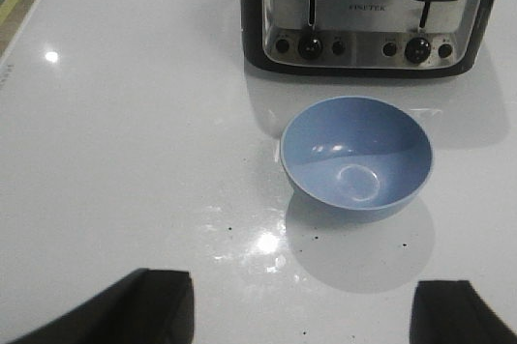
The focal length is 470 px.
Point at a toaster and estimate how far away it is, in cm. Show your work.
Location: (349, 31)
Endpoints: (243, 32), (483, 32)
Size in the image = 483 - 243 = 240 px
Physical size: about 25.4 cm
Distance from the camera = focal length * physical size / size in the image = 470 * 25.4 / 240 = 49.7 cm
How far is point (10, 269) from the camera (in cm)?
40.4
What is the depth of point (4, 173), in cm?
46.6
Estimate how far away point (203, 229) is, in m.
0.431
